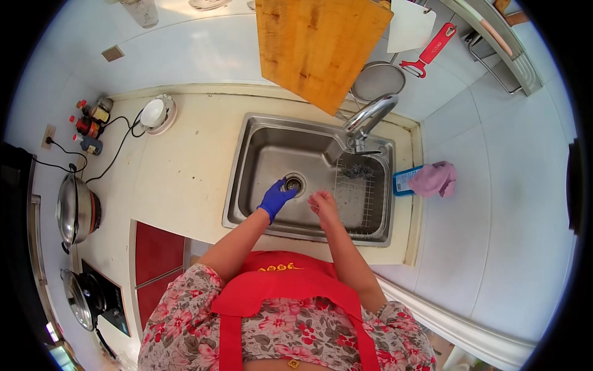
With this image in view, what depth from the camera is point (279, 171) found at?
2.872 feet

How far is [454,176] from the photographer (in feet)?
1.334

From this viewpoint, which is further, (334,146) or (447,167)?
(334,146)

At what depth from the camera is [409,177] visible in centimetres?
56.3

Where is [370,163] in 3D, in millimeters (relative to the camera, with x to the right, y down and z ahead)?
(335, -100, 754)

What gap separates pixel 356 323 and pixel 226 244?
300mm

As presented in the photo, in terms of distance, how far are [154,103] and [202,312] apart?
795mm

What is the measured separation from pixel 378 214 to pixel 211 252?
23.85 inches

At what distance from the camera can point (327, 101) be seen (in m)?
0.417

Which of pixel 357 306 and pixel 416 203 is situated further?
pixel 416 203

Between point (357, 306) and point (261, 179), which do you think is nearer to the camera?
point (357, 306)

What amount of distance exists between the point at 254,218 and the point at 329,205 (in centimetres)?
20.5

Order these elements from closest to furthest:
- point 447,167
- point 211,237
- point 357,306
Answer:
point 357,306, point 447,167, point 211,237

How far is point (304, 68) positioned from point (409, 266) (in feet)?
2.445

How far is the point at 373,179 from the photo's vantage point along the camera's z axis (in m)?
0.746

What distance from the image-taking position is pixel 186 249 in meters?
1.188

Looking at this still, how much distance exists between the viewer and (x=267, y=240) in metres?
0.606

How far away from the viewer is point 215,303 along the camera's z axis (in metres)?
0.222

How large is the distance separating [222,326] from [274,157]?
745 millimetres

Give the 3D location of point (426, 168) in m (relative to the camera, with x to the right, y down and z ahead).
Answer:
(0.436, -0.060, 0.498)

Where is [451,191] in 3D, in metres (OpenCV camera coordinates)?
(0.488, 0.013, 0.427)

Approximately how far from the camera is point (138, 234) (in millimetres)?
1328

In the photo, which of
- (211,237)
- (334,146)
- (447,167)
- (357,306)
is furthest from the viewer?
(334,146)
